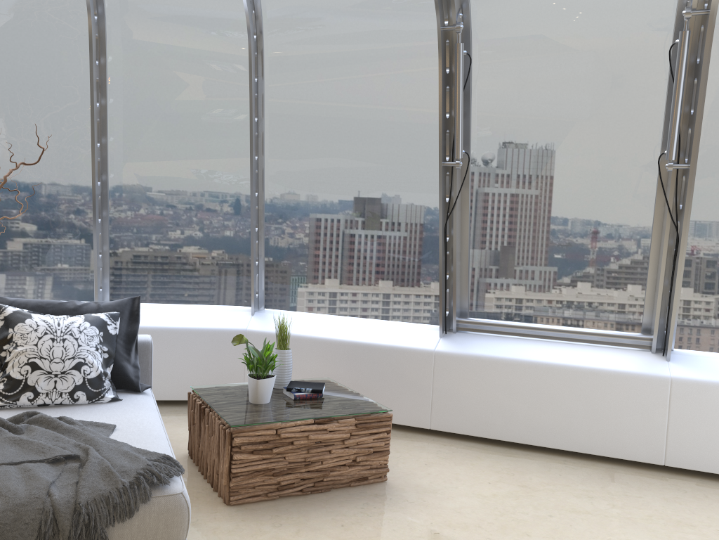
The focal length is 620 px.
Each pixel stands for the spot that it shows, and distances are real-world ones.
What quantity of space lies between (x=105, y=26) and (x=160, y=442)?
10.5 ft

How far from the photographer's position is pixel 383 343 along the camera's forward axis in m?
4.63

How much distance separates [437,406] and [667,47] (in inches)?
110

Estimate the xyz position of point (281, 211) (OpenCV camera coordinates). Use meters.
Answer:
(-0.64, -0.48, 5.17)

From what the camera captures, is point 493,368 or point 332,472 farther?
point 493,368

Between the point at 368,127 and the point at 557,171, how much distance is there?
1.41 meters

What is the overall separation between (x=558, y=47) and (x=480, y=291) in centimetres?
181

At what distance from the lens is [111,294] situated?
5.25 m

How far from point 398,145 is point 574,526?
2801 millimetres

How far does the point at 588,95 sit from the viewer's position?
412 centimetres

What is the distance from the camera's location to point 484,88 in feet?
14.2

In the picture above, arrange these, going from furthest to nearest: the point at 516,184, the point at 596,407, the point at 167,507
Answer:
the point at 516,184 → the point at 596,407 → the point at 167,507

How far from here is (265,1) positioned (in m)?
4.50

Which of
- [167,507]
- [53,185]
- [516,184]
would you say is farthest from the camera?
[53,185]

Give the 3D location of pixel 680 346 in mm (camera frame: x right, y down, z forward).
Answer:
(2273, 545, 4415)

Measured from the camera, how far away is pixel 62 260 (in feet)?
16.6

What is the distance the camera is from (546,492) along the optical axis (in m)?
3.59

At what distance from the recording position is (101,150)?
4.81 meters

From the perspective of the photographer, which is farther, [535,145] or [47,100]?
[47,100]

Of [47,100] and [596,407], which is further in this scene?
[47,100]

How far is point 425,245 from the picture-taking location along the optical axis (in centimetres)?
483

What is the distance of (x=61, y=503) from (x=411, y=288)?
326cm

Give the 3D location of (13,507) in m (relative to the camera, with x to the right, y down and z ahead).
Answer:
(-1.15, 0.79, 2.07)
